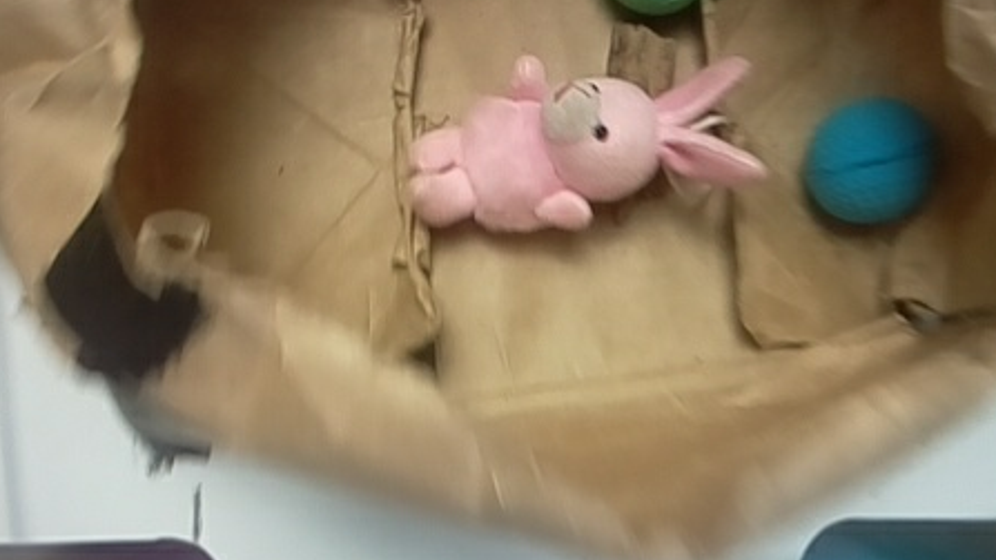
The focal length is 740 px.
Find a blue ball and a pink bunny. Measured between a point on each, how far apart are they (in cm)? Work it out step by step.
Blue ball: at (870, 166), depth ≈ 22.4 cm
Pink bunny: at (533, 155), depth ≈ 21.9 cm
Gap in the image plane ≈ 10.5 cm
Depth gap = 22.4 - 21.9 = 0.5 cm
Distance = √(gap in the image plane² + depth gap²) = √(10.5² + 0.5²) = 10.5 cm
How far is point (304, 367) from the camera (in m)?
0.121
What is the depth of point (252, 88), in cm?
24.5
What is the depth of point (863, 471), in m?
0.123
